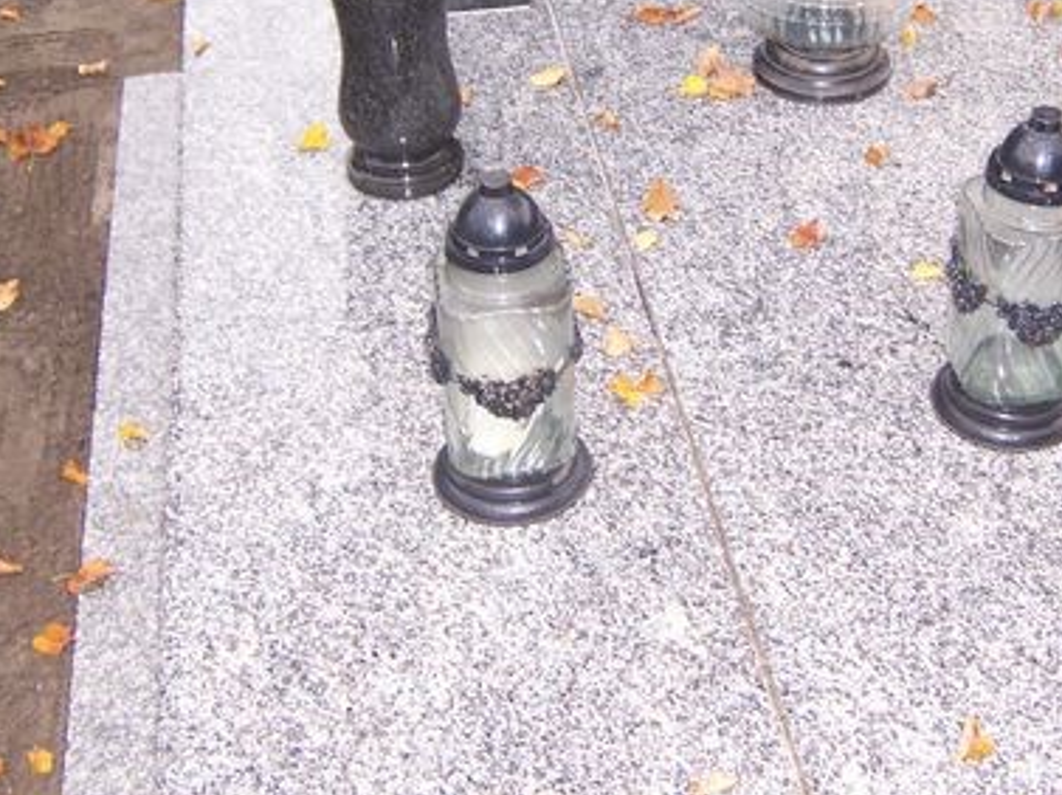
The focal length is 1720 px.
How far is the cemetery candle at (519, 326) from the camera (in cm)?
147.4
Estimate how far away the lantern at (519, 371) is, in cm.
147.4
